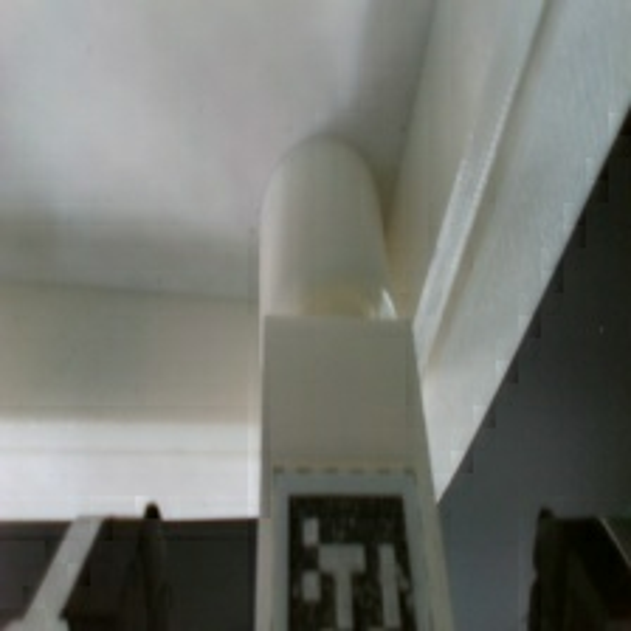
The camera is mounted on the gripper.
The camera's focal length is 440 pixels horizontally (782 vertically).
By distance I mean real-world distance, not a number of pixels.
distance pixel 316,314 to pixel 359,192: 2.4 centimetres
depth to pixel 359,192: 11.2 centimetres
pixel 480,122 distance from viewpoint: 8.4 centimetres
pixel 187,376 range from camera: 12.2 centimetres
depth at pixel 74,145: 10.7 centimetres
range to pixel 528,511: 22.1 centimetres
